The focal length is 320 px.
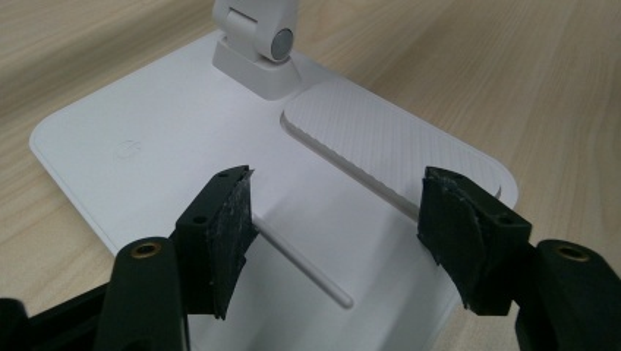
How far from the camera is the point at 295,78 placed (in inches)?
5.84

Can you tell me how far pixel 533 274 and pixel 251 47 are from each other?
0.407 feet

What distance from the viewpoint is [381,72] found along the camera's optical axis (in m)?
0.189

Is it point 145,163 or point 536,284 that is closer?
point 536,284

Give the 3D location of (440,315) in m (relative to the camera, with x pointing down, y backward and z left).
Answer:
(0.042, -0.095, -0.039)

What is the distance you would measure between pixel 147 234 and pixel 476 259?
0.311ft

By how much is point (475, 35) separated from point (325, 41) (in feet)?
0.346

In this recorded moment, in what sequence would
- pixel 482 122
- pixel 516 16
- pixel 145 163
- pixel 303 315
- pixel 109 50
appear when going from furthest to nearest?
pixel 516 16 → pixel 109 50 → pixel 482 122 → pixel 145 163 → pixel 303 315

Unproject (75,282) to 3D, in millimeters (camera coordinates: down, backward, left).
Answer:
(37, -108, 81)

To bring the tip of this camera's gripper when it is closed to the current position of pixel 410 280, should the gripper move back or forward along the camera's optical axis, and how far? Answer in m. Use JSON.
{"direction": "back", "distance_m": 0.018}

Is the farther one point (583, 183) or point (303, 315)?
point (583, 183)

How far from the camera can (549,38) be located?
22.0 cm

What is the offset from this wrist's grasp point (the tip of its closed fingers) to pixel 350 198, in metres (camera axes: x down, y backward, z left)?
(0.001, -0.002, -0.005)

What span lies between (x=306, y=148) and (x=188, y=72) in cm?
7.6

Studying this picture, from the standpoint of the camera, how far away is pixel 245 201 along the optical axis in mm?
87

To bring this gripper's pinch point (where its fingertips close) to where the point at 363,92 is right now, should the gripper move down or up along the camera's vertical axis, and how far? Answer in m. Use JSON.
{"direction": "up", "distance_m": 0.045}

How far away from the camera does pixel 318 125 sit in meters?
0.131

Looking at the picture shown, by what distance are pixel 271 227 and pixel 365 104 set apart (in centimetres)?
6.9

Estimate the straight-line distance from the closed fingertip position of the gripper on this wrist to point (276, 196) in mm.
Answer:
22

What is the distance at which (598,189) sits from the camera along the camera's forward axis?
0.465 ft

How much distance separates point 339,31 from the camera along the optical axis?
216 millimetres

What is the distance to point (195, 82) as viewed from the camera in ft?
0.497

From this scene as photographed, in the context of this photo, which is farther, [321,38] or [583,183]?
[321,38]

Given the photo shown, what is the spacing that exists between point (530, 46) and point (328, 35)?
13.7 cm

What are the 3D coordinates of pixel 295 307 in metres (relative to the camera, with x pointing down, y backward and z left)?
(0.039, -0.094, 0.005)

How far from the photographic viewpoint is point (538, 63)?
0.201 metres

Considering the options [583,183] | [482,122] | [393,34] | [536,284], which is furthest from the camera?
[393,34]
